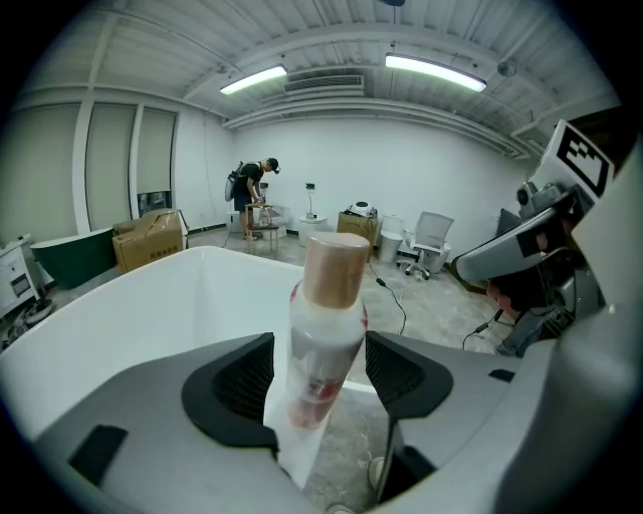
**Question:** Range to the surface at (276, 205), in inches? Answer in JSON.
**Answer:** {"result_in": 116.1}

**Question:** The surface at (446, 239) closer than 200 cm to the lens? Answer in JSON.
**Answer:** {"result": false}

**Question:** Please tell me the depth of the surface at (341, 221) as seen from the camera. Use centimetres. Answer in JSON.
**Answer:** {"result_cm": 216.2}

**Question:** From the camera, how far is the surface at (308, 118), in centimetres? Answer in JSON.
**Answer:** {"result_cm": 240.5}

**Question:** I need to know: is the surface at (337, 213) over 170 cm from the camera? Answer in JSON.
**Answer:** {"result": true}

